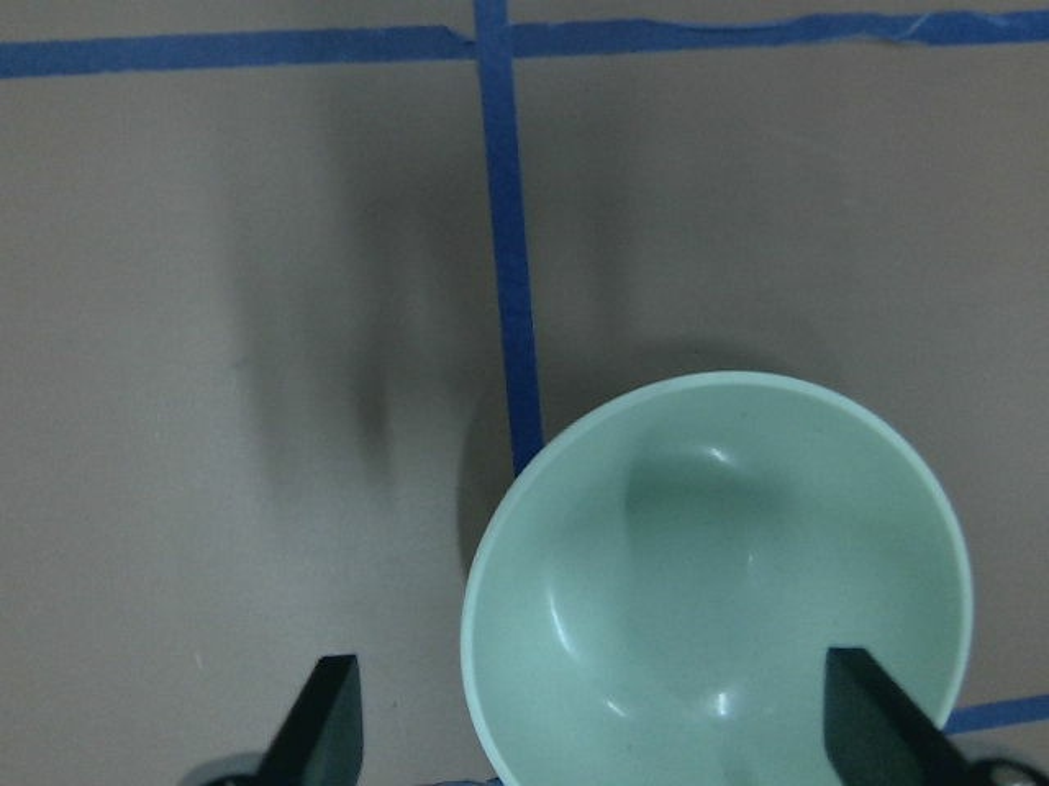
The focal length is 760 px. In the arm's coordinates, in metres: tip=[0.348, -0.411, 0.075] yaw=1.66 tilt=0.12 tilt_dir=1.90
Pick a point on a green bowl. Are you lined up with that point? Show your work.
Green bowl: pixel (726, 524)
Where the gripper would land: (544, 565)
Offset right in the picture ≈ 0.059 m
Offset up in the picture ≈ 0.009 m
Picture right, in the arm's axes = (cos(yaw), sin(yaw)) = (cos(1.66), sin(1.66)) = (-0.089, 0.996)
Picture up, in the arm's axes = (-sin(yaw), cos(yaw)) = (-0.996, -0.089)
Move = offset right * picture right + offset up * picture up = 0.059 * (-0.089, 0.996) + 0.009 * (-0.996, -0.089) = (-0.014, 0.058) m
New position = tip + move = (0.348, -0.411) + (-0.014, 0.058) = (0.334, -0.353) m
Length of the move = sqrt((-0.014)^2 + 0.058^2) = 0.060 m
Lined up (within 0.02 m)? 0.060 >= 0.02, so no
